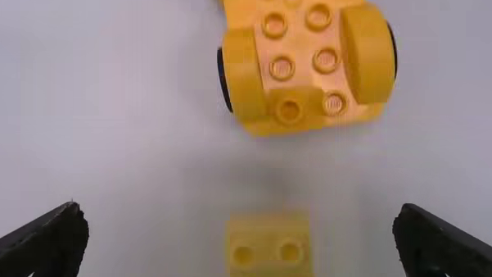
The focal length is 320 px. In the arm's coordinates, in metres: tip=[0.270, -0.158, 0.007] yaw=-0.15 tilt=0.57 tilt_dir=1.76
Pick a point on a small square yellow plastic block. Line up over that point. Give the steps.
Small square yellow plastic block: at (268, 254)
Going straight down, the gripper lands at: (259, 194)
Offset right in the picture ≈ 0.007 m
Offset up in the picture ≈ -0.017 m
Picture right, in the arm's axes = (cos(yaw), sin(yaw)) = (cos(-0.15), sin(-0.15)) = (0.989, -0.149)
Picture up, in the arm's axes = (-sin(yaw), cos(yaw)) = (0.149, 0.989)
Move = offset right · picture right + offset up · picture up = 0.007 · (0.989, -0.149) + (-0.017) · (0.149, 0.989) = (0.004, -0.018) m
New position = tip + move = (0.270, -0.158) + (0.004, -0.018) = (0.274, -0.176) m
Length of the move = √(0.004² + (-0.018)²) = 0.018 m
Lined up before the move (within 0.02 m)? 0.018 < 0.02, so yes
